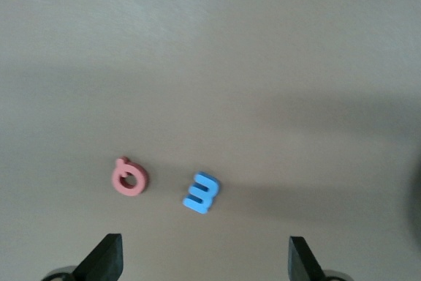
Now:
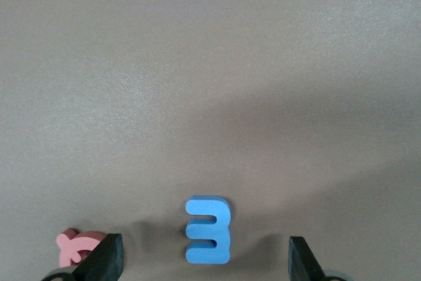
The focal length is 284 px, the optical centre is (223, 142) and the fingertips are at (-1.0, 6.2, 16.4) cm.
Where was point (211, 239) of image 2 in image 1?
[200, 199]
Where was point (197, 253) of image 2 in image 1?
[190, 202]
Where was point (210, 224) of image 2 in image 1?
[203, 191]
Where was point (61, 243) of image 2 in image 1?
[118, 163]
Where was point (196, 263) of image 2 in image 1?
[187, 207]
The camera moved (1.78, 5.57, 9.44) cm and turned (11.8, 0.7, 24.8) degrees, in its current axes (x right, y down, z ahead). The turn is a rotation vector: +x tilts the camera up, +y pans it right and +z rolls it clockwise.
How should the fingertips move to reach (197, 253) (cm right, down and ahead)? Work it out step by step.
Match in image 1: (190, 202)
Lens distortion: small
Without the rotation = (190, 202) rotated by (-11.8, -0.7, -24.8) degrees = (227, 275)
Disparity in x = 227 - 197 = 30 px
Pixels from centre = 227 - 223 = 4 px
Depth = (focal length * move right - pixels from centre * move ahead) / disparity = (284 * 1.78 - 4 * 9.44) / 30 = (505.52 - 37.76) / 30 = 467.76 / 30 = 15.6 cm
Right of the camera = (x - centre x) * depth / focal length = (197 - 223) * 15.6 / 284 = -1.4 cm
Down from the camera = (y - centre y) * depth / focal length = (253 - 142) * 15.6 / 284 = 6.1 cm
From the fingertips = (right, down, depth) - fingertips = (-1.4, 6.1, 15.6) - (-1.0, 6.2, 16.4) = (-0.4, -0.1, -0.8) cm
If I closed now, would that point be between the fingertips? yes
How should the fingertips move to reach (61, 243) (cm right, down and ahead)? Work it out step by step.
Match in image 1: (118, 163)
Lens distortion: small
Without the rotation = (118, 163) rotated by (-11.8, -0.7, -24.8) degrees = (141, 268)
Disparity in x = 141 - 61 = 80 px
Pixels from centre = 141 - 223 = -82 px
Depth = (focal length * move right - pixels from centre * move ahead) / disparity = (284 * 1.78 - (-82) * 9.44) / 80 = (505.52 - (-774.08)) / 80 = 1279.6 / 80 = 16.0 cm
Right of the camera ~ -9.3 cm
Down from the camera ~ 5.7 cm
From the fingertips = (right, down, depth) - fingertips = (-9.3, 5.7, 16.0) - (-1.0, 6.2, 16.4) = (-8.3, -0.5, -0.4) cm
If I closed now, would that point be between the fingertips? no
